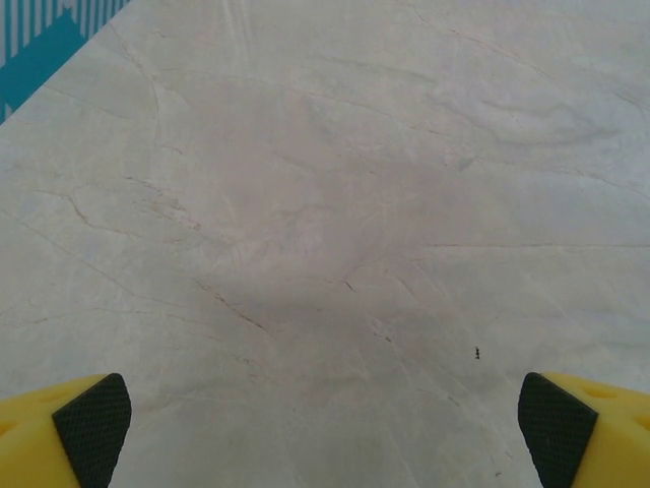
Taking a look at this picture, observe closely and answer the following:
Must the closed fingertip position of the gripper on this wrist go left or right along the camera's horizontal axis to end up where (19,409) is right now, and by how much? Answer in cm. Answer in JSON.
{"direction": "left", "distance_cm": 5.6}

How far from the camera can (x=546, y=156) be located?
200mm

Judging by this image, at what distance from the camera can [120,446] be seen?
0.090m

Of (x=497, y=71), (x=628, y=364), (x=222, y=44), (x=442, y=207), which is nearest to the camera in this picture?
(x=628, y=364)

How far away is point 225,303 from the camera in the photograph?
16.9 centimetres

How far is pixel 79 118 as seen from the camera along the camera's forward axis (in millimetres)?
230

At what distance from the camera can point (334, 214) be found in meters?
0.189

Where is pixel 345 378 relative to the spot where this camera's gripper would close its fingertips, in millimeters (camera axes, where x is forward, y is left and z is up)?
(59, -9, -16)

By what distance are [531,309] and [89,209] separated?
0.685ft

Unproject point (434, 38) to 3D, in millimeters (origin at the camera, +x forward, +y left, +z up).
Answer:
(251, -73, 131)

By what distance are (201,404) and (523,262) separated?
0.145m

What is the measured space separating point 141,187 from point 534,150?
201mm

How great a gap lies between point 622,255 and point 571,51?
14.1 centimetres

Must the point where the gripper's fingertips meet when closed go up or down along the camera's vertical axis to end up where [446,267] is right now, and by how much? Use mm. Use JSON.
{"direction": "up", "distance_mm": 25}

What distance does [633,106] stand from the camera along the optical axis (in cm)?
21.4

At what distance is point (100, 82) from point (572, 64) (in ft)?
0.938

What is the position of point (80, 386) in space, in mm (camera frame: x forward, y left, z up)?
(82, 49, -29)

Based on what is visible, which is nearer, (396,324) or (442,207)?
(396,324)

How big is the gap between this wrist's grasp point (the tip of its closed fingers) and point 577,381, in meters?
0.055

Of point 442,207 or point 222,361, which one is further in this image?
point 442,207

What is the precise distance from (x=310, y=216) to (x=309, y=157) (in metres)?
0.037

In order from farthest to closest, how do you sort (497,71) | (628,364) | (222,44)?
(222,44) > (497,71) > (628,364)

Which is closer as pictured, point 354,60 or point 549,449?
point 549,449

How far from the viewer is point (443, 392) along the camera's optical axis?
148mm

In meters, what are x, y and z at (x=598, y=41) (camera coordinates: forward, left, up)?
(0.242, -0.171, 0.125)

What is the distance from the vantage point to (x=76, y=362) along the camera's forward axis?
0.160 m

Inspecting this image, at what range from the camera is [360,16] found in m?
0.266
